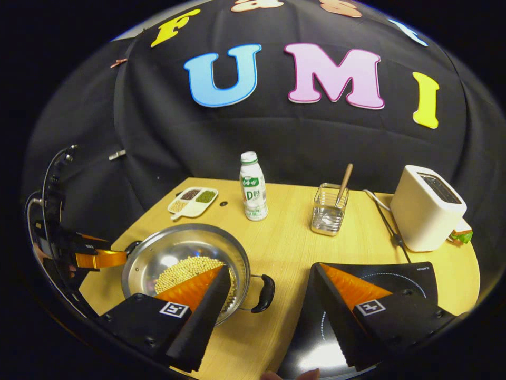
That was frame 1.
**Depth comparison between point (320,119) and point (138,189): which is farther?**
point (138,189)

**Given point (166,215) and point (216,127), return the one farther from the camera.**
point (216,127)

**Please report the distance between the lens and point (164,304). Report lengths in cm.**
6.6cm

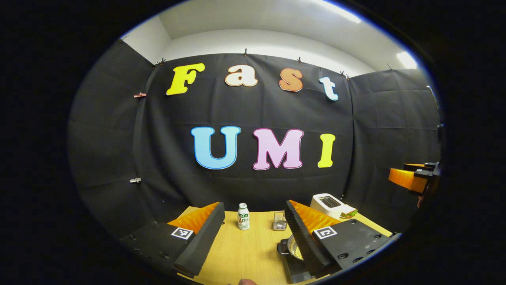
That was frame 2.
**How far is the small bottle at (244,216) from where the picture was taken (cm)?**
53.3cm

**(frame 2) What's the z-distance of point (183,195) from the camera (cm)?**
76.4cm

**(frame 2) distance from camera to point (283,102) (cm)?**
86.4cm

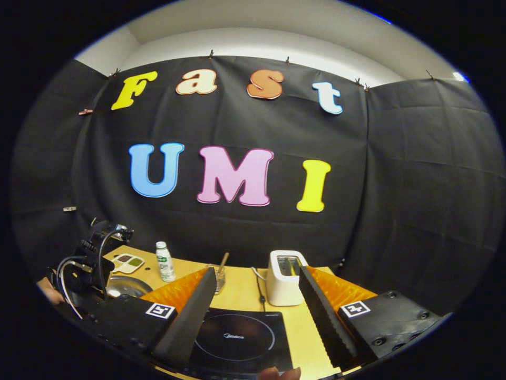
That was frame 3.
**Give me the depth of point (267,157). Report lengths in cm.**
89.5cm

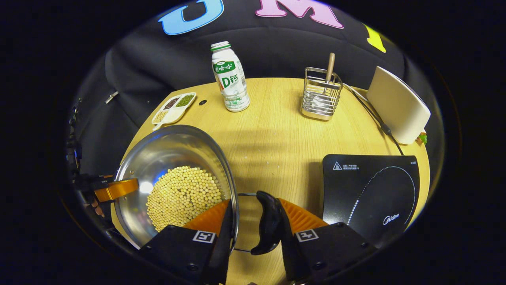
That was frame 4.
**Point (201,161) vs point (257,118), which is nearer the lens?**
point (201,161)

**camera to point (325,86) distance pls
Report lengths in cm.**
18.5cm

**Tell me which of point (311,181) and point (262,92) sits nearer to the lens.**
point (311,181)

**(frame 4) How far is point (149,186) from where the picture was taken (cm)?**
19.5cm

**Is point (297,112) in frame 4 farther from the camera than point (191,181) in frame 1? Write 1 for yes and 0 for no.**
0

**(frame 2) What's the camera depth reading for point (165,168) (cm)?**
74.4cm

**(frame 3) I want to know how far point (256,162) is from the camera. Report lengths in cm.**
89.0cm

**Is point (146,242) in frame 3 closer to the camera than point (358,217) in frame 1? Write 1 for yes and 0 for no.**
0

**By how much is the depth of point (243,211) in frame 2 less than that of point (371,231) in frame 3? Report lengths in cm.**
31.3cm

